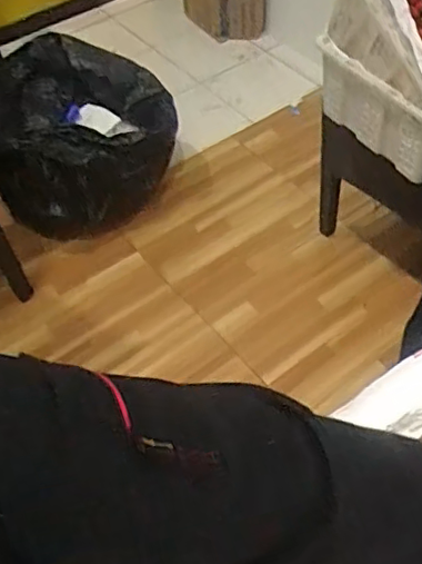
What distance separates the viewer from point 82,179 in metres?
1.674

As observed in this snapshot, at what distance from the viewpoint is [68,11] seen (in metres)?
2.288

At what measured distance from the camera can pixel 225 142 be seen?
1928 millimetres

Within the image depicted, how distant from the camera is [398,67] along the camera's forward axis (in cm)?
122.1

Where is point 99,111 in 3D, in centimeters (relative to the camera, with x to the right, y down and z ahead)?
(-27.6, -42.2, 168.9)

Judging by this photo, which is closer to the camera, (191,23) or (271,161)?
(271,161)

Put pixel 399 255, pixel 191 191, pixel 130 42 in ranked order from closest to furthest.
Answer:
pixel 399 255 < pixel 191 191 < pixel 130 42

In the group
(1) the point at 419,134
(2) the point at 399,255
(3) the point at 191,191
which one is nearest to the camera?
(1) the point at 419,134

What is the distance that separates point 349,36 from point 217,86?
3.341 ft

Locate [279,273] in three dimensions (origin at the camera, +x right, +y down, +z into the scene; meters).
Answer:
(0.169, -0.022, 1.657)

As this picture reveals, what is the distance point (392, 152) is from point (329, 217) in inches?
16.75

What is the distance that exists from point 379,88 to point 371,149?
165 mm

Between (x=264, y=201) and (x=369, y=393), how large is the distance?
4.487ft

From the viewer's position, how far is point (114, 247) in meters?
1.745

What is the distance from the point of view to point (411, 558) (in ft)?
1.304

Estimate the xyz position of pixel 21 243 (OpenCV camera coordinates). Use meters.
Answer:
(-0.482, -0.099, 1.746)

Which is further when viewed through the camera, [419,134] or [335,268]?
[335,268]

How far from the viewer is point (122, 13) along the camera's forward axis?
2.369m

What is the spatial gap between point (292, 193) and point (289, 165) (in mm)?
109

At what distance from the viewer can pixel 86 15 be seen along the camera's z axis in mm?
2272

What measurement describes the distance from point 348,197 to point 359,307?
0.987 ft

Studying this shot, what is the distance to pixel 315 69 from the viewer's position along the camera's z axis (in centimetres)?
216.2

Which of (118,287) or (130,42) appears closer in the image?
(118,287)
